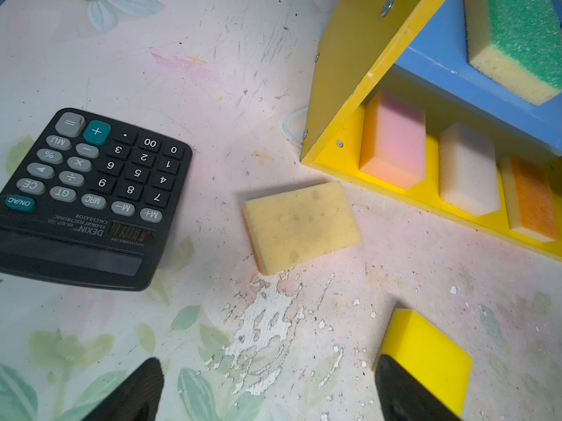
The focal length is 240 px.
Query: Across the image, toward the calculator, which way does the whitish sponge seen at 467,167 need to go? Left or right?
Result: left
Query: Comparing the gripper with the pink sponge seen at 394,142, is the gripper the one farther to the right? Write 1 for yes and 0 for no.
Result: 0
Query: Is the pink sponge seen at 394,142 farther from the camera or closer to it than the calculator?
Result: farther
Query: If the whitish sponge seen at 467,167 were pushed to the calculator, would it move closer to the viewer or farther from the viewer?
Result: closer
